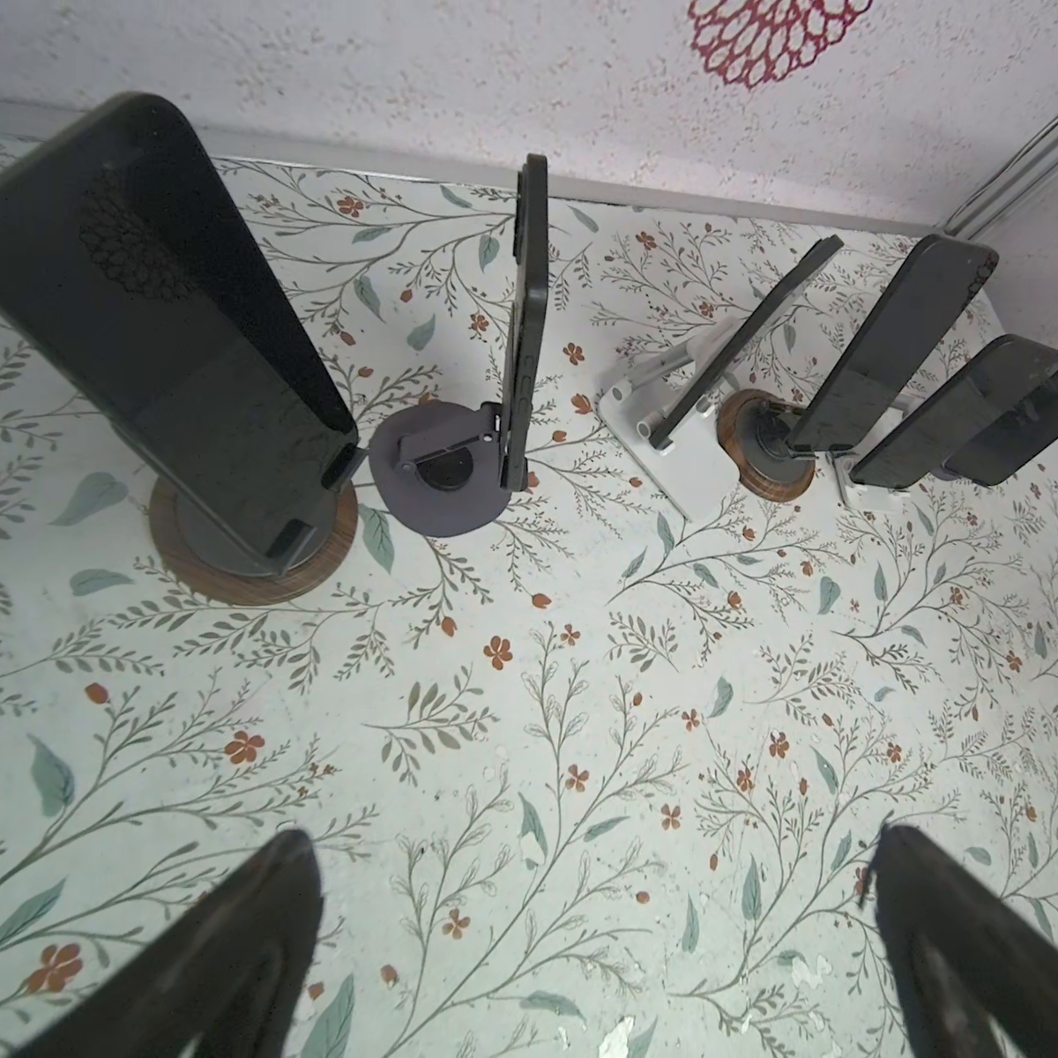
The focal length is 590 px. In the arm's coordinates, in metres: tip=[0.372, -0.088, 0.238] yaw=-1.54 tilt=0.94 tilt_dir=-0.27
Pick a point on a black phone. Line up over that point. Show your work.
Black phone: pixel (106, 244)
Going straight down, the gripper lands at: (420, 823)
Error right in the picture: about -0.119 m
Error up in the picture: about 0.140 m
Picture right, in the arm's axes = (cos(yaw), sin(yaw)) = (cos(-1.54), sin(-1.54)) = (0.031, -1.000)
Picture up, in the arm's axes = (-sin(yaw), cos(yaw)) = (1.000, 0.031)
Move = error right * picture right + error up * picture up = -0.119 * (0.031, -1.000) + 0.140 * (1.000, 0.031) = (0.136, 0.123) m
New position = tip + move = (0.372, -0.088) + (0.136, 0.123) = (0.508, 0.035) m
Length of the move = sqrt(0.136^2 + 0.123^2) = 0.183 m
Lined up to begin with (within 0.02 m)? 0.183 >= 0.02, so no
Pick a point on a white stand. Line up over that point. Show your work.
White stand: pixel (694, 472)
Going straight down, the gripper lands at: (420, 823)
Error right in the picture: about 0.170 m
Error up in the picture: about 0.217 m
Picture right, in the arm's axes = (cos(yaw), sin(yaw)) = (cos(-1.54), sin(-1.54)) = (0.031, -1.000)
Picture up, in the arm's axes = (-sin(yaw), cos(yaw)) = (1.000, 0.031)
Move = error right * picture right + error up * picture up = 0.170 * (0.031, -1.000) + 0.217 * (1.000, 0.031) = (0.222, -0.163) m
New position = tip + move = (0.372, -0.088) + (0.222, -0.163) = (0.594, -0.251) m
Length of the move = sqrt(0.222^2 + (-0.163)^2) = 0.275 m
Lined up to begin with (within 0.02 m)? 0.275 >= 0.02, so no
